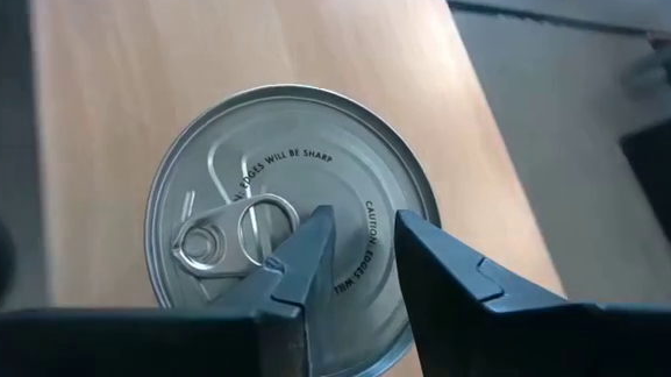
<question>In this picture, how far from the camera is the tin seen at (286,144)?
(1) 12 cm
(2) 7 cm
(3) 4 cm
(4) 2 cm</question>
<answer>(1)</answer>
<question>Verify: TCP axis passes within 5 cm of the tin seen at (286,144).
(1) Yes
(2) No</question>
<answer>(1)</answer>
